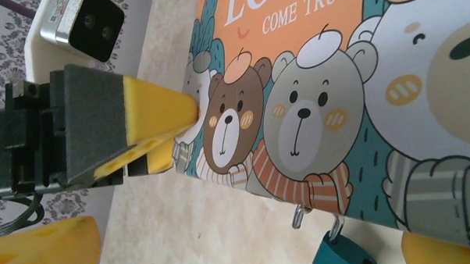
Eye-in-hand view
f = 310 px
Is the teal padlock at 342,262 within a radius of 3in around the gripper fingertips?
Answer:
yes
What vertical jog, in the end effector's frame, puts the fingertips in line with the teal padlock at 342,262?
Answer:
down by 1.7in
